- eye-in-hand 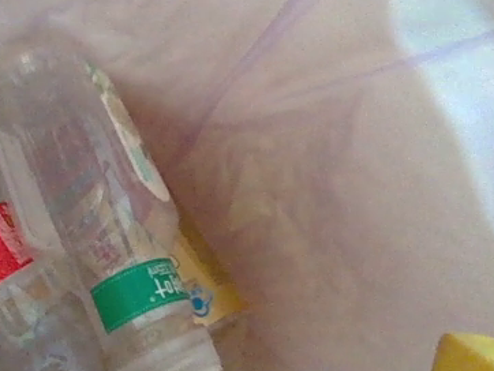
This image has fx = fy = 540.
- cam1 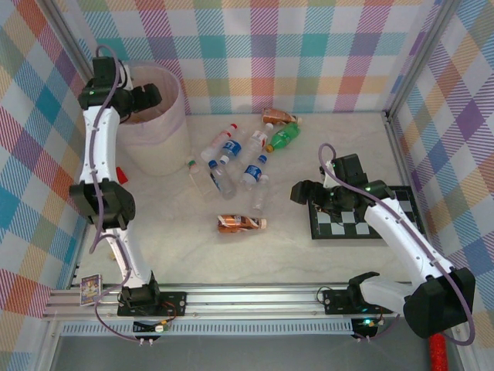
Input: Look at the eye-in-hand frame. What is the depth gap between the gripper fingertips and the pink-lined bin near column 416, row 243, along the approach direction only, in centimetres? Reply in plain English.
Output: In the gripper's forward direction, the gap from the tips to the pink-lined bin near column 416, row 243 measures 9.1 centimeters.
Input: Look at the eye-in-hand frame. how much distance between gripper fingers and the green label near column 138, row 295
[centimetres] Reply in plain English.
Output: The gap between the jaw tips and the green label near column 138, row 295 is about 11.6 centimeters.
